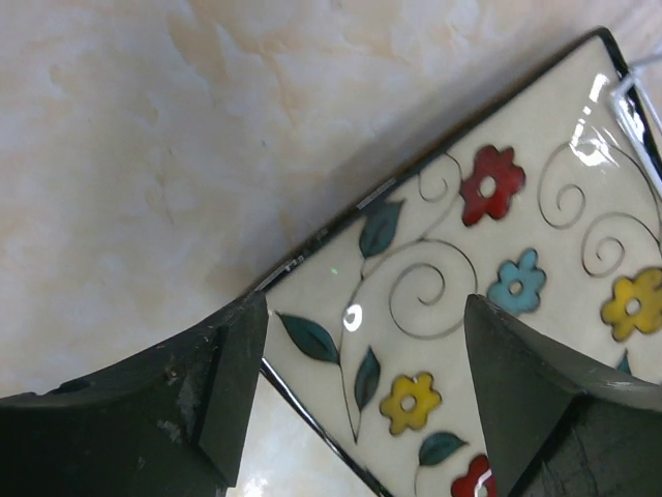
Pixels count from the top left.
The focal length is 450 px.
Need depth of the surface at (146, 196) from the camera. Maybe 17.7 centimeters.
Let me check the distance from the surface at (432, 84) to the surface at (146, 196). It's about 12.9 centimeters.
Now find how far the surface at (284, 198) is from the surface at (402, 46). Roughly 8.2 centimeters.
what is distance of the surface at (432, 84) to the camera About 19.5 centimeters from the camera.
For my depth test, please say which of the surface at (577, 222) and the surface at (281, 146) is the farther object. I'd go with the surface at (577, 222).
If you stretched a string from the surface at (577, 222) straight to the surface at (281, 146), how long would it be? Around 15.2 centimeters.
